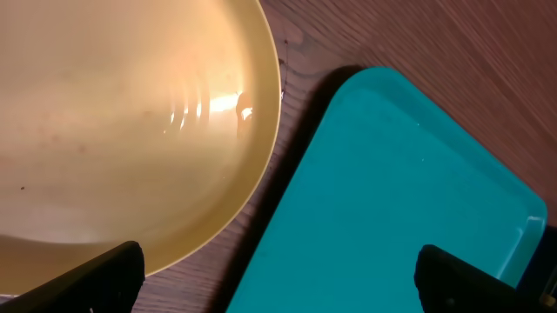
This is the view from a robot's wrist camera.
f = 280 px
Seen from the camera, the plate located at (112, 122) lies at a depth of 0.149 meters.
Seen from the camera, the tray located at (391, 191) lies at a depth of 0.261 meters.
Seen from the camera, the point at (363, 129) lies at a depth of 0.229 meters.
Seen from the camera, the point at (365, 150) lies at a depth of 0.236 meters.
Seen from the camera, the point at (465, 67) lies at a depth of 0.272 meters.
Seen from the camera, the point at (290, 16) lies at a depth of 0.184 meters.
